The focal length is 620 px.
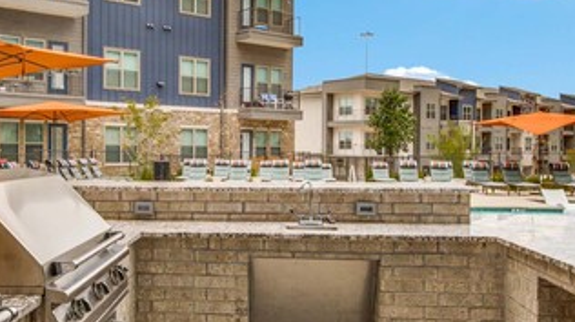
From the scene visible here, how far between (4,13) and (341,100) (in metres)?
27.9

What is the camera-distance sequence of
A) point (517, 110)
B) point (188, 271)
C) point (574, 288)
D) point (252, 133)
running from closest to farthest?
point (574, 288) < point (188, 271) < point (252, 133) < point (517, 110)

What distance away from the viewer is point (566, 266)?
4.33 metres

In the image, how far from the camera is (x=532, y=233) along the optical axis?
5.95 m

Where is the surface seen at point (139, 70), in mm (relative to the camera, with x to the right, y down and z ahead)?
(-5060, -3065, 20445)

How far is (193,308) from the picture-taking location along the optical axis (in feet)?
18.7

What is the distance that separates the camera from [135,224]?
609cm

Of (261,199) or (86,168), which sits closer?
(261,199)

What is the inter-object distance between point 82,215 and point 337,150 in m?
38.6

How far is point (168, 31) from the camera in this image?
69.8ft

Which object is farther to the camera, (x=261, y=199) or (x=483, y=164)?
(x=483, y=164)

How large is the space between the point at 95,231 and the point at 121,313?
1080 millimetres

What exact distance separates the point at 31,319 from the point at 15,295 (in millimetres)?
142

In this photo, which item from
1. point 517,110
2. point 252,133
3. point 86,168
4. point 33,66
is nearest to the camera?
point 33,66

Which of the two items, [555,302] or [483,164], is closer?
[555,302]

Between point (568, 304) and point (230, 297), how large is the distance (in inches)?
108

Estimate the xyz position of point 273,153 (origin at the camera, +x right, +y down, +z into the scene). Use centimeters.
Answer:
(-65, -28, 2480)

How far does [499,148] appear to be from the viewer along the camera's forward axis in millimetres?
54640

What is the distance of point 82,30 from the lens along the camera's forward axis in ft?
61.4

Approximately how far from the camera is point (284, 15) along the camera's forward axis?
24.7 metres

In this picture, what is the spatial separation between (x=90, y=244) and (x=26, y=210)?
0.61 metres

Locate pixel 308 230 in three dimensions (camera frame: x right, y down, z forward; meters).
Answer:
(0.17, 0.65, 5.83)

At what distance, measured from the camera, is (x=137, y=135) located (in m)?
19.3
